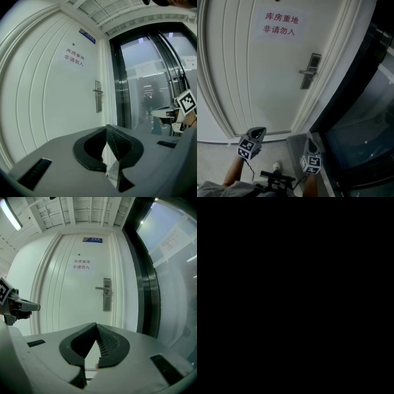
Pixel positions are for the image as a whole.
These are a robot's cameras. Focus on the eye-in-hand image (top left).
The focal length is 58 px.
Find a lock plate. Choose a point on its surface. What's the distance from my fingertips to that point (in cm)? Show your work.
Where the fingertips would meet: at (109, 124), depth ≈ 11.0 cm
Lock plate: at (98, 101), depth ≈ 60.7 cm
Ahead = object depth − fingertip depth = 60.7 − 11.0 = 49.7 cm
Right of the fingertips ≈ -7.9 cm
Down from the fingertips ≈ -1.1 cm
Distance = √(ahead² + right² + down²) = √(49.7² + (-7.9)² + (-1.1)²) = 50.3 cm
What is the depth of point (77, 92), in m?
0.430
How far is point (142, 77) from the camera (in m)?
0.802
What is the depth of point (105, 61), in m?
0.759
